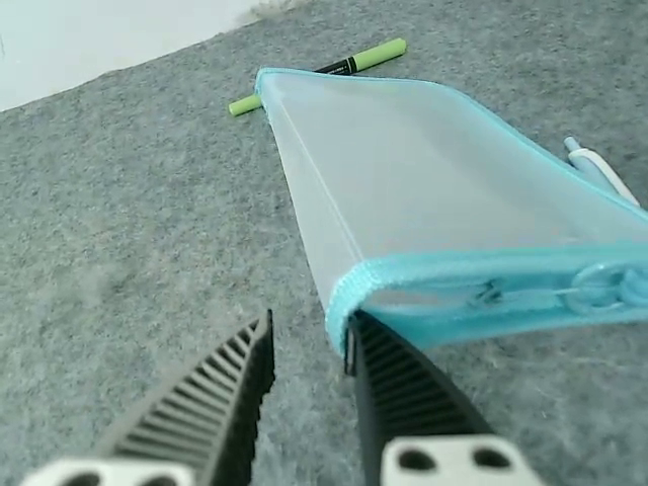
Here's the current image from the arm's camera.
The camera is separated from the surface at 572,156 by 26 centimeters.
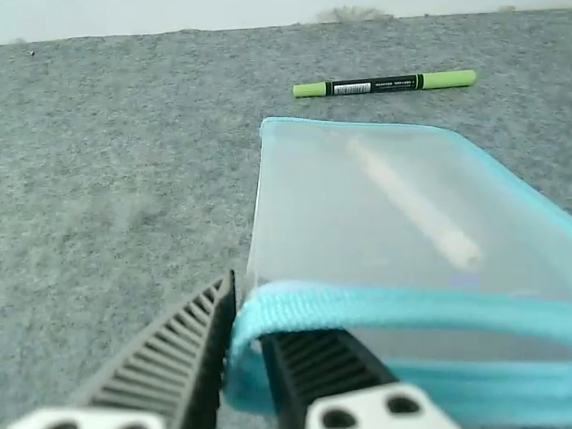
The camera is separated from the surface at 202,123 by 31 centimeters.
